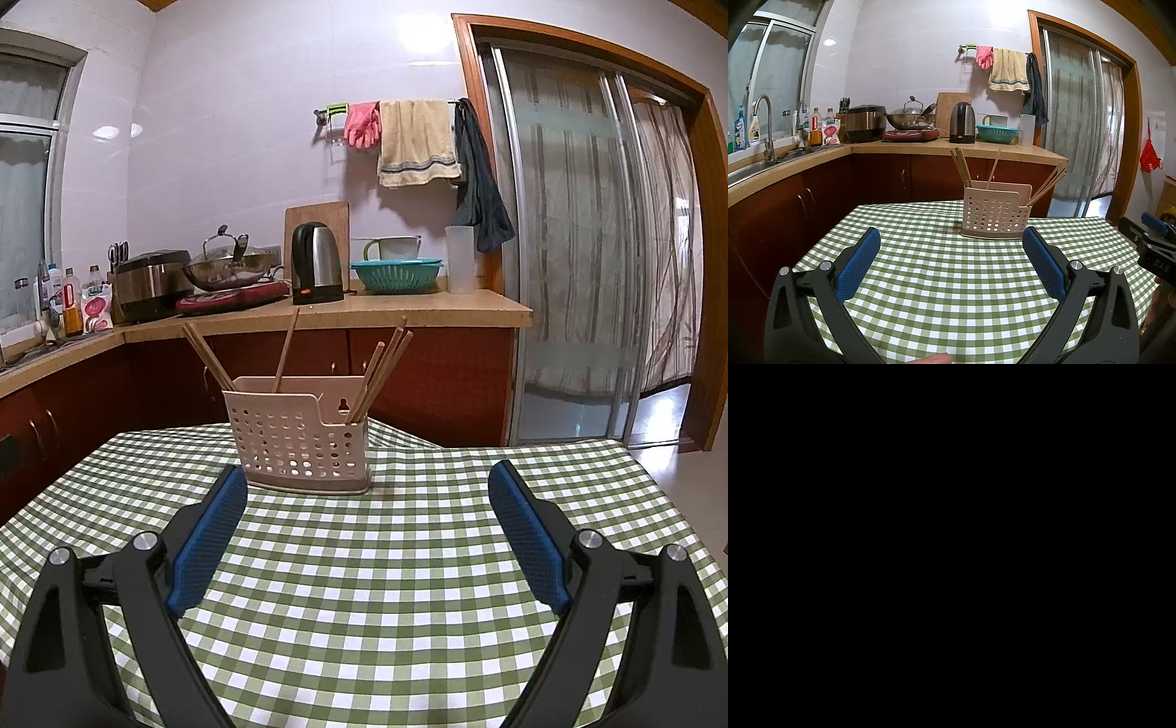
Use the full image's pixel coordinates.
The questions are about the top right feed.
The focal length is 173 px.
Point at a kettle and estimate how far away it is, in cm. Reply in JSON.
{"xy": [963, 122], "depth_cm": 87.4}
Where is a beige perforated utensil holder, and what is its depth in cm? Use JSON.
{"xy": [995, 214], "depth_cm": 42.4}
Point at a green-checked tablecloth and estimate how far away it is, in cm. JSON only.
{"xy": [952, 274], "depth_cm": 32.7}
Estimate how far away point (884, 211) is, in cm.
57.2
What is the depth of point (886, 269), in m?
0.32
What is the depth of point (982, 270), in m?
0.34
